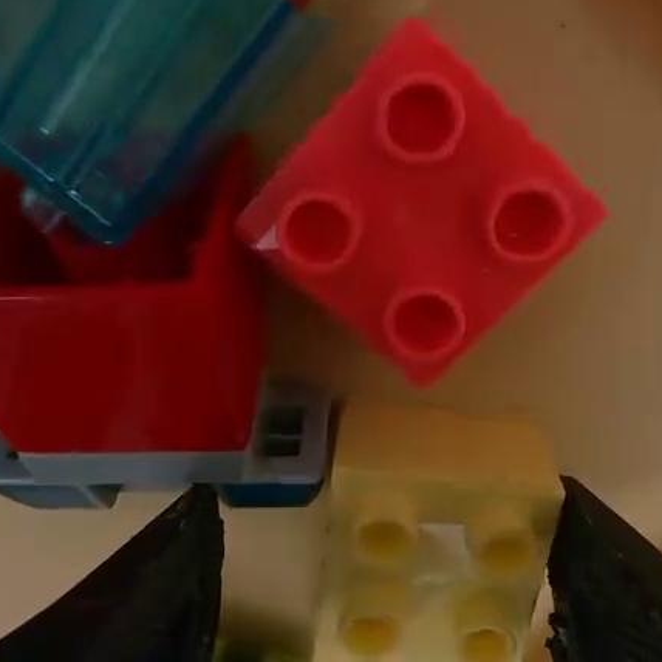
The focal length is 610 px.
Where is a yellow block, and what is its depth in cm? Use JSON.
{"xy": [444, 458], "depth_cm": 8.7}
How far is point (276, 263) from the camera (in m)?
0.07
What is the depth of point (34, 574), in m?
0.12
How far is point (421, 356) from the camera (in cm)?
7.4
